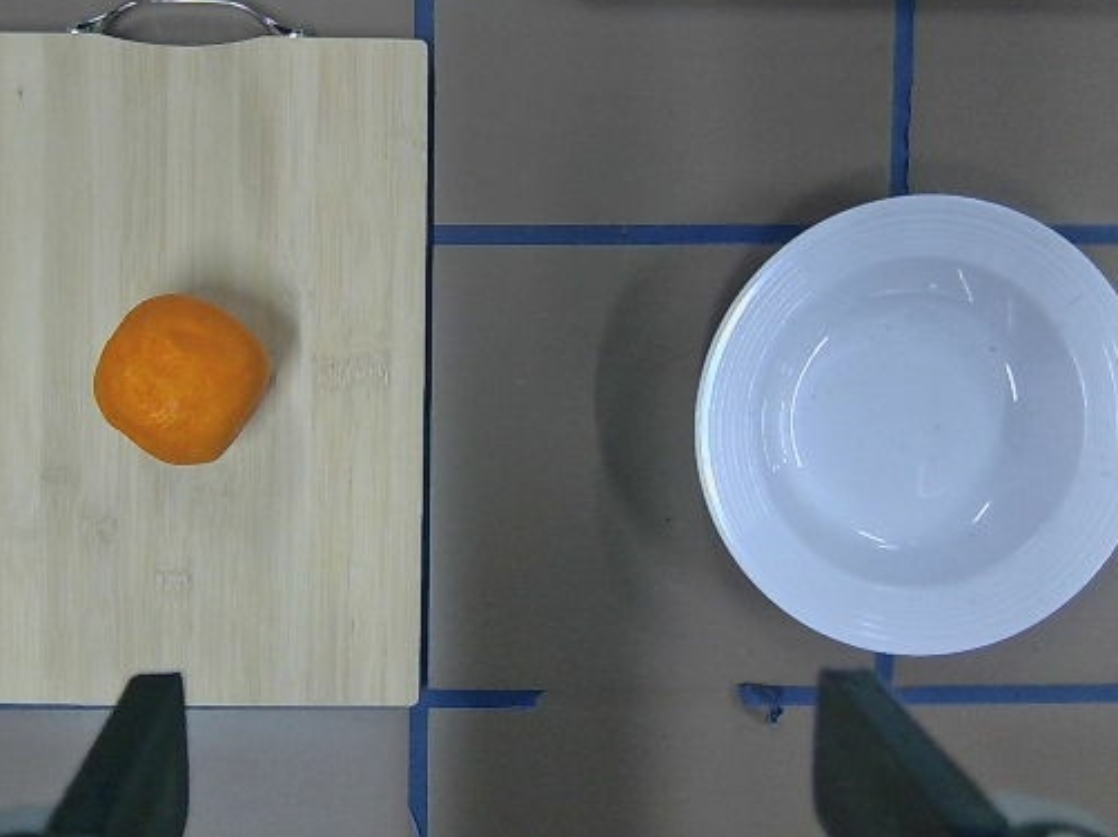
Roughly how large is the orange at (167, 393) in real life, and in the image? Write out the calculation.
True span ~ 7.0 cm
Edges: (133, 442), (227, 311)
Apparent span = sqrt((227 - 133)**2 + (442 - 311)**2) = 161 px
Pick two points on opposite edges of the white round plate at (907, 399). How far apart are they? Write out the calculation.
True span ~ 22.3 cm
Edges: (906, 197), (906, 653)
Apparent span = 653 - 197 = 456 px
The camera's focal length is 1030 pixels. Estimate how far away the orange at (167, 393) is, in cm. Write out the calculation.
Distance = focal length * true span / apparent span = 1030 * 7.0 / 161 = 44.8 cm
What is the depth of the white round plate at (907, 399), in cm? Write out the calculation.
Distance = focal length * true span / apparent span = 1030 * 22.3 / 456 = 50.4 cm
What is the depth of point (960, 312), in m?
0.52
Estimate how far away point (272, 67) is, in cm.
50.2
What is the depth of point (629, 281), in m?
0.52
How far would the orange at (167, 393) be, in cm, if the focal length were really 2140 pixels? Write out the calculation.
Distance = focal length * true span / apparent span = 2140 * 7.0 / 161 = 93.0 cm
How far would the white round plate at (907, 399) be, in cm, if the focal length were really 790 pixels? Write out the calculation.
Distance = focal length * true span / apparent span = 790 * 22.3 / 456 = 38.6 cm
